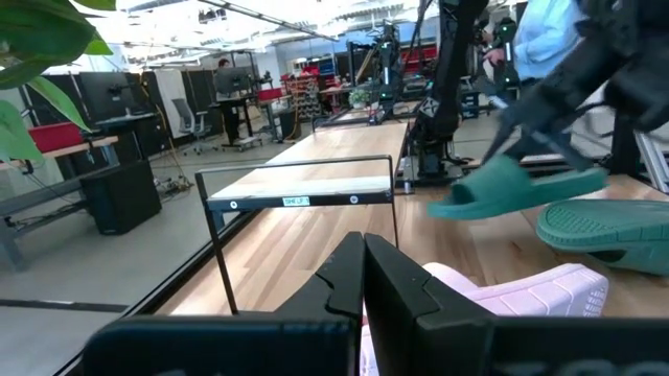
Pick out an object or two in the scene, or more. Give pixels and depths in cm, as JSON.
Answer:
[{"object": "slide", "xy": [517, 191], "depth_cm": 41.7}]

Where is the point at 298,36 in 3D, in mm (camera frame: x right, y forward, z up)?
(-499, 4345, 2001)

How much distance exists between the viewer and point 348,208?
669mm

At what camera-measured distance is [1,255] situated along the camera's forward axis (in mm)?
2750

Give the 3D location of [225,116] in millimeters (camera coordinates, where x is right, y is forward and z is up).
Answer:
(-1497, 4519, 1000)

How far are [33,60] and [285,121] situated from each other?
4.479m

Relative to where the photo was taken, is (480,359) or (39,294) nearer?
(480,359)

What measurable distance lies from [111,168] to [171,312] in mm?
3365

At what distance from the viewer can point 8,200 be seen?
2.622 meters

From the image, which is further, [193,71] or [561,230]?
[193,71]

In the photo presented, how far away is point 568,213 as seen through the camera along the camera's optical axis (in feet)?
1.315

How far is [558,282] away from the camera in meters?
0.225

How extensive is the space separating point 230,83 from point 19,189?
249.5 cm

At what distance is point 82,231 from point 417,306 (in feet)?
13.490

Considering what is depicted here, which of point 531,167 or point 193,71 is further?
point 193,71

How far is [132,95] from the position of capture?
373.1 centimetres

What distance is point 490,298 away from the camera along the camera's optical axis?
20.4cm

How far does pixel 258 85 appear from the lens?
14.949ft
